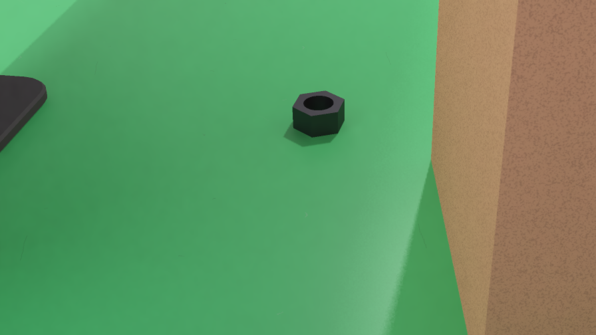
more remote of the nut near 318,113 and the spot at pixel 516,305: The nut near 318,113.
distant one of the spot at pixel 593,180, the spot at pixel 182,149: The spot at pixel 182,149.
camera-to-spot at pixel 463,310 distance: 46.8 centimeters.
